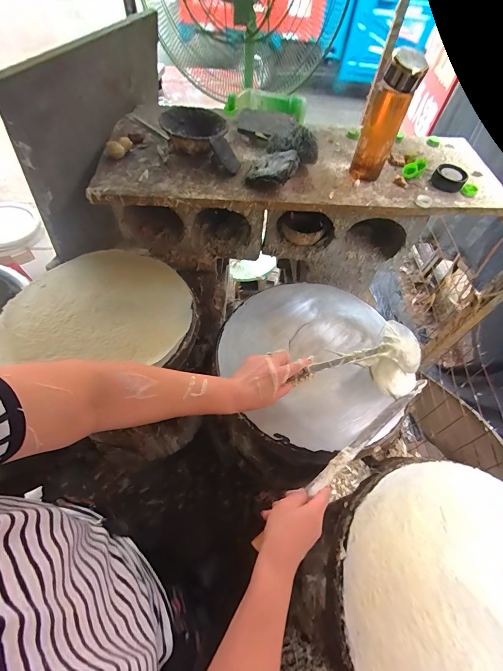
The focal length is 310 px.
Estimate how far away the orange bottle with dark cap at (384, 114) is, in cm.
59.9
